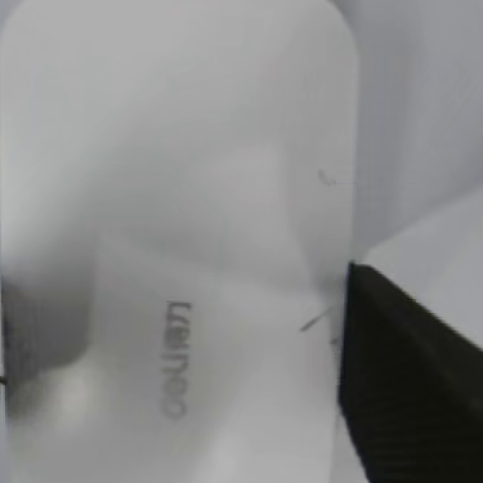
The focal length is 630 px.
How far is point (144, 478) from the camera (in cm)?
11.3
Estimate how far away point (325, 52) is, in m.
0.105
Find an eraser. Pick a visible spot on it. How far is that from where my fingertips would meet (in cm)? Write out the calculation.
Where the fingertips would meet: pixel (163, 308), depth: about 12.1 cm
Eraser: pixel (173, 226), depth: about 10.8 cm
Ahead = object depth - fingertip depth = 10.8 - 12.1 = -1.3 cm
Right of the fingertips: about 0.2 cm
Down from the fingertips: about -1.7 cm
Distance = sqrt(ahead^2 + right^2 + down^2) = sqrt((-1.3)^2 + 0.2^2 + (-1.7)^2) = 2.1 cm
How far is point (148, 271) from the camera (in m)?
0.108
